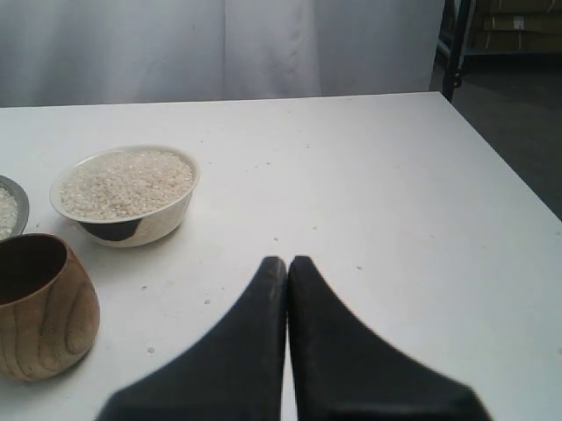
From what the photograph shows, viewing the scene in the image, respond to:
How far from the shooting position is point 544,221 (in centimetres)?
41.6

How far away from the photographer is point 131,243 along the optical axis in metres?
0.372

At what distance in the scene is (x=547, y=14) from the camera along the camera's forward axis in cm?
269.8

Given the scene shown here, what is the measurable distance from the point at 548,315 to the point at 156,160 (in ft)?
1.169

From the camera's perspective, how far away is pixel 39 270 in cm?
30.2

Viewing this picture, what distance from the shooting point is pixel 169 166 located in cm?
41.7

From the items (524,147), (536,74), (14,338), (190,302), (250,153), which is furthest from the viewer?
(536,74)

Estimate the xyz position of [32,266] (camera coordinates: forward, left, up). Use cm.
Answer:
(29.9, 17.0, -5.0)

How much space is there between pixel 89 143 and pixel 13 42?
0.379 m

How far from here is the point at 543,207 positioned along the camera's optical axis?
0.434 metres

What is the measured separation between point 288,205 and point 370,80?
501 mm

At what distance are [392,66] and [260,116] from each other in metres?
0.354

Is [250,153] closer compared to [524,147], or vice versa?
[250,153]

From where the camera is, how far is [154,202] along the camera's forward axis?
37.9 centimetres

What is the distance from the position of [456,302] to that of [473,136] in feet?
0.962

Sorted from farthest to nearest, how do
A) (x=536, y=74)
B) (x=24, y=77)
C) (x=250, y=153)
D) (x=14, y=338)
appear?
(x=536, y=74) > (x=24, y=77) > (x=250, y=153) > (x=14, y=338)

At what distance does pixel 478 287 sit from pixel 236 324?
0.317 meters

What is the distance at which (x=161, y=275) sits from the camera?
36.2cm

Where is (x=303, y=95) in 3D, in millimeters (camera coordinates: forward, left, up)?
(830, -43, 187)

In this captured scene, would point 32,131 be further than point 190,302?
Yes

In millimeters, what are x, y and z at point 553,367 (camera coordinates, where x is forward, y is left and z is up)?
(289, -181, -117)

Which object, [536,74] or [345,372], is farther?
[536,74]

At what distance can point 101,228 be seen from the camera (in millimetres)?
351
